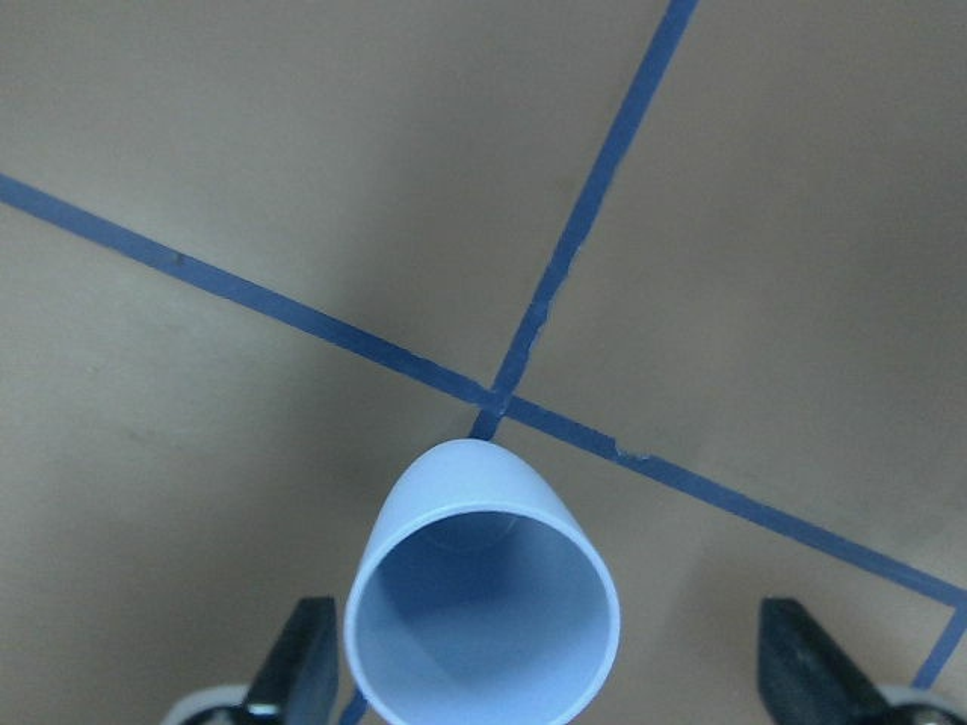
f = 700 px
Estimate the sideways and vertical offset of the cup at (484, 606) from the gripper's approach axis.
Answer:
left: 14 mm, down: 54 mm
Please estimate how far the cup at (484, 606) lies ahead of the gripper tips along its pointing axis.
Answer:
119 mm
